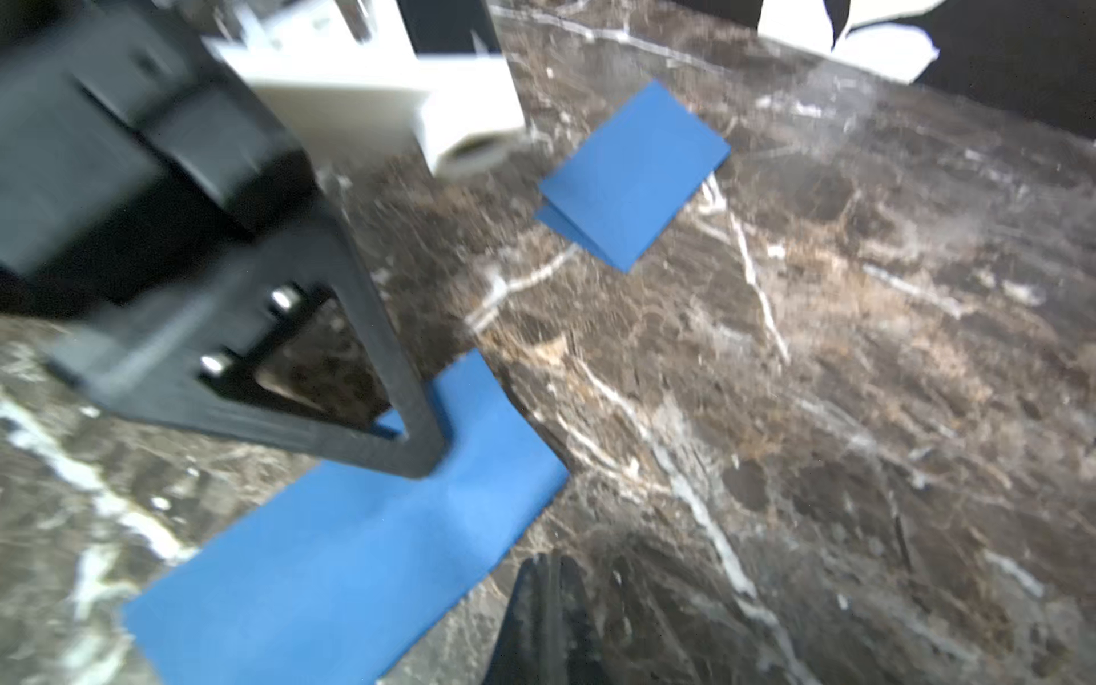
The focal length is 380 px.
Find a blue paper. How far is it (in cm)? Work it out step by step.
Pixel: (317, 588)
Opposite edges: (297, 482), (414, 642)
Size in the image = sqrt((414 - 297)^2 + (642 - 482)^2) = 198 px
Actual size ≈ 5.9 cm
Depth = focal length * actual size / size in the image = 380 * 5.9 / 198 = 11.3 cm
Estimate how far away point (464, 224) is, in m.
0.206
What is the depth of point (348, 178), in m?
0.226
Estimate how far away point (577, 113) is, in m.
0.264
